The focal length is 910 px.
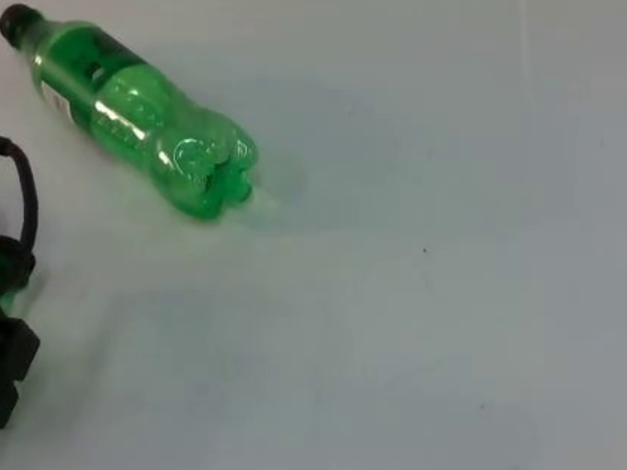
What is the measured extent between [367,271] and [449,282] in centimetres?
4.7

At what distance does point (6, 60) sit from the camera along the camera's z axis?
688mm

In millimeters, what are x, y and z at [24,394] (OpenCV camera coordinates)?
(-151, 84, 476)

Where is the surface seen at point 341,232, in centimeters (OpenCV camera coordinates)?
(1.7, -0.1, 54.7)

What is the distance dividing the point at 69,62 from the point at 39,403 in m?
0.224

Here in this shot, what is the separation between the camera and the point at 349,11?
0.711 m

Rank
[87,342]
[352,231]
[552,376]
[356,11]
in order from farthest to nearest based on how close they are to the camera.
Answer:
[356,11], [352,231], [87,342], [552,376]

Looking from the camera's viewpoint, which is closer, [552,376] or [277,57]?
[552,376]

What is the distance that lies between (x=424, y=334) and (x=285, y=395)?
8.4 centimetres

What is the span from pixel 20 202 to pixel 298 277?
0.189 metres

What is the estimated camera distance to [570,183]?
565 millimetres

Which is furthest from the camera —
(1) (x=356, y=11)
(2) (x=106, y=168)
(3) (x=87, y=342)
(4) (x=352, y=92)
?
(1) (x=356, y=11)

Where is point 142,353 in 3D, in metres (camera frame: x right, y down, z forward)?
(-0.092, 0.064, 0.491)

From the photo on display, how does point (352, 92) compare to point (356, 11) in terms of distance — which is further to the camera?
point (356, 11)

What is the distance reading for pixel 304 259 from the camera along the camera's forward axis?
0.533 metres

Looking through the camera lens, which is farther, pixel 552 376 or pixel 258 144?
pixel 258 144

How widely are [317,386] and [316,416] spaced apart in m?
0.018

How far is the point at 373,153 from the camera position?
23.44 inches

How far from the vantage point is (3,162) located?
1.996ft

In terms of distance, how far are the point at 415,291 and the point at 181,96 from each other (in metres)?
0.189

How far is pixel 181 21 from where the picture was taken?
712 mm

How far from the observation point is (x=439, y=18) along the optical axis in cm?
69.6

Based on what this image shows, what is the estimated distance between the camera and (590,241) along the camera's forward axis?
0.529 metres
